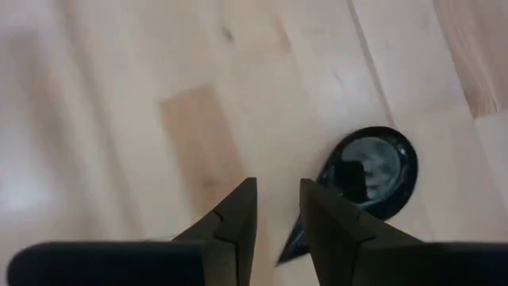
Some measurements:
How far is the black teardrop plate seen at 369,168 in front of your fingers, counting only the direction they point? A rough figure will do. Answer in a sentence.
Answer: The fingertips would draw even with the black teardrop plate seen at 369,168 after a forward move of 4 cm.
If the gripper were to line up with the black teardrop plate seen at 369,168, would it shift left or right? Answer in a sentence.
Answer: Horizontally, the black teardrop plate seen at 369,168 is offset from the gripper to the right.
